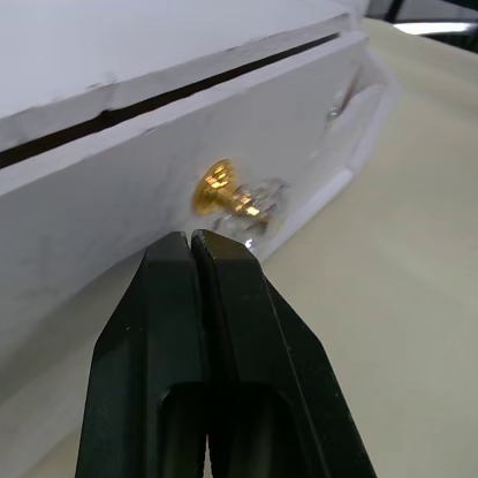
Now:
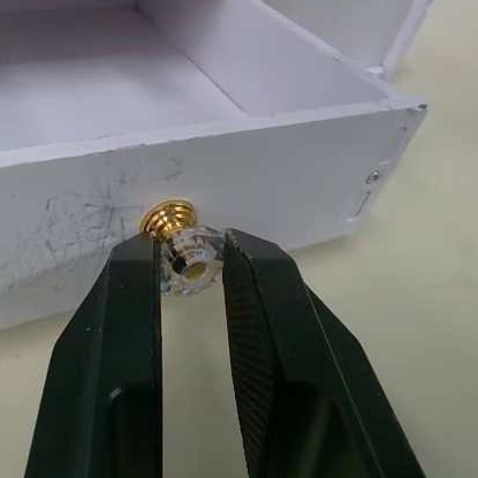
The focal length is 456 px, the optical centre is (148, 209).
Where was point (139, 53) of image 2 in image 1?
hidden
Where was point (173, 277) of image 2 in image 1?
moved
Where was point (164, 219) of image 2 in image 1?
moved
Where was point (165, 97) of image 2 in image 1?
hidden
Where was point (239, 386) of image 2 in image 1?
on the gripper
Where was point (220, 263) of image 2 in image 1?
on the gripper
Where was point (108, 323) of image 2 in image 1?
on the gripper
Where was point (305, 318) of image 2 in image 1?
on the gripper
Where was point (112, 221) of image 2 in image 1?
moved
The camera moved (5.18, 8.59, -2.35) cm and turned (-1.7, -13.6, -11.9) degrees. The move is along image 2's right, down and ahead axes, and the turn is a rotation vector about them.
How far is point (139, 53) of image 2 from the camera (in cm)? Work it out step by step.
In image 1: hidden, so can't triangulate
Depth by eye ≈ 20.5 cm
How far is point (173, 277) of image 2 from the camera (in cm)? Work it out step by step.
In image 1: it moved, so can't triangulate
Depth by eye ≈ 9.6 cm
